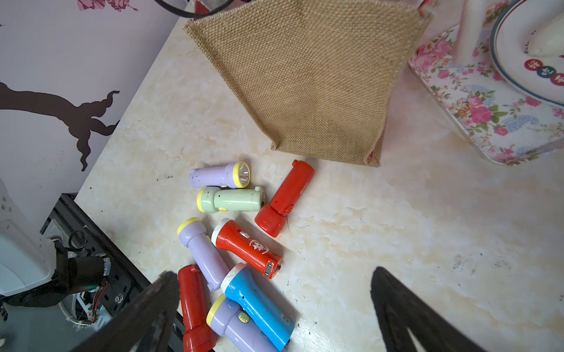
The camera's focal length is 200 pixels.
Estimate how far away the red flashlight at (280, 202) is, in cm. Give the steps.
Actual size ≈ 12.0 cm
Endpoints: (264, 230), (305, 162)
Size in pixels = √((305 − 264)² + (230 − 162)²) = 79 px
Distance = focal length × actual size ÷ size in pixels = 200 × 12.0 ÷ 79 = 30.4 cm
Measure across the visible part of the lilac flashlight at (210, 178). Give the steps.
Actual size ≈ 12.3 cm
Endpoints: (189, 181), (250, 173)
Size in pixels = √((250 − 189)² + (181 − 173)²) = 62 px
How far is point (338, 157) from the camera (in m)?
0.328
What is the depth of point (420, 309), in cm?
6.7
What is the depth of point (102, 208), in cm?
50.5
